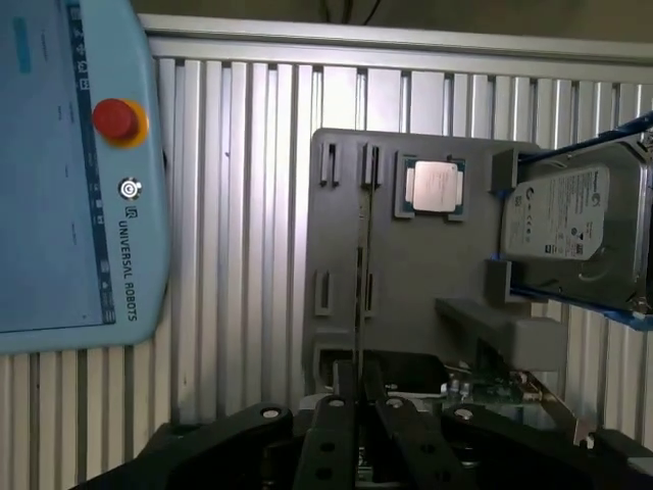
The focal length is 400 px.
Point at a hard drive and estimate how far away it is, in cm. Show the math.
Position in the image: (571, 218)
Endpoints: (575, 152), (576, 301)
Apparent size = √((576 − 575)² + (301 − 152)²) = 149 px
True size ≈ 9.9 cm
Distance = focal length × true size / apparent size = 400 × 9.9 / 149 = 26.6 cm
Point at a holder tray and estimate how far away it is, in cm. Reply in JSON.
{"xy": [408, 265], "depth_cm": 35.7}
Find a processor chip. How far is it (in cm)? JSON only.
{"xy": [434, 186], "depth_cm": 34.2}
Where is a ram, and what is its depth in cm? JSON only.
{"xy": [359, 265], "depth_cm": 34.9}
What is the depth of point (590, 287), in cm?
24.9
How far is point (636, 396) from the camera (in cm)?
38.1
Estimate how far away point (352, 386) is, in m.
0.125
